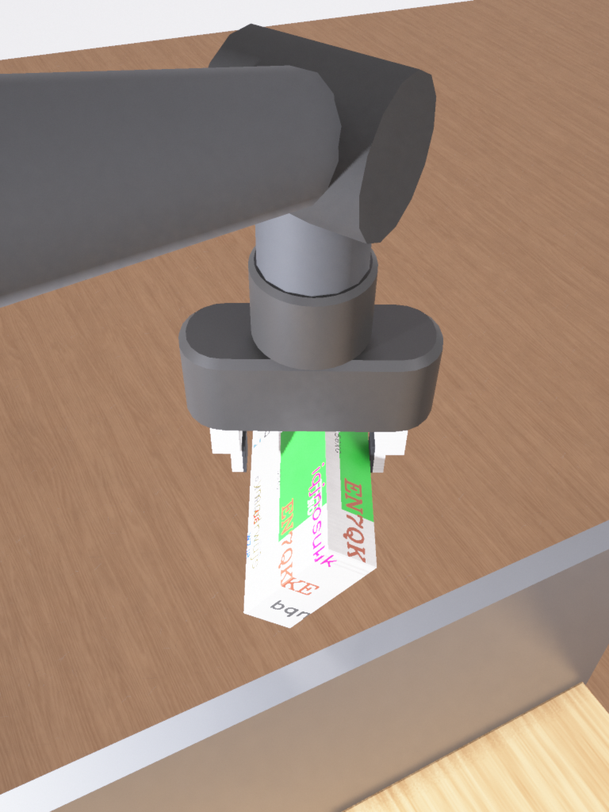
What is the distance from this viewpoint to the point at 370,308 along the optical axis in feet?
1.454

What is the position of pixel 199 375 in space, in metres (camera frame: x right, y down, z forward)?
(-0.057, -0.017, 0.467)

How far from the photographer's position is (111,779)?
0.461m

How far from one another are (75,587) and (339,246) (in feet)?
5.501

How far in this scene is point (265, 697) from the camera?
0.502 metres

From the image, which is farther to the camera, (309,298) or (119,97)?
(309,298)

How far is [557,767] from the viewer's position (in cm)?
71.5

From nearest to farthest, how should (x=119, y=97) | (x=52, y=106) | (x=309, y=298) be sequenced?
(x=52, y=106), (x=119, y=97), (x=309, y=298)

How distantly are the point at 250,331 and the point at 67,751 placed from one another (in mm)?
1431

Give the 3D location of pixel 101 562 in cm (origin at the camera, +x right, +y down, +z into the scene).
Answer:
(-46.8, 36.0, 196.9)

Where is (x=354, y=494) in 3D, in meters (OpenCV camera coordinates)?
(0.030, 0.054, 0.521)

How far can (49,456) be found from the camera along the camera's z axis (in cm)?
220.1

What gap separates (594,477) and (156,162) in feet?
7.196

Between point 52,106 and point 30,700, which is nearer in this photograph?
point 52,106

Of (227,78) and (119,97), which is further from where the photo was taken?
(227,78)

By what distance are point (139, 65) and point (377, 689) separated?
4.042 meters

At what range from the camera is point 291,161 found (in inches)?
12.21

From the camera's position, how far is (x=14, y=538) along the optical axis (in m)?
2.005

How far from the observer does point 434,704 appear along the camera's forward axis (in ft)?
2.058

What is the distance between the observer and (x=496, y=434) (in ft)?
7.754

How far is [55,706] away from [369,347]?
1.491 m

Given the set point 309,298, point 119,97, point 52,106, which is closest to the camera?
point 52,106

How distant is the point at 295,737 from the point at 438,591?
4.844 feet
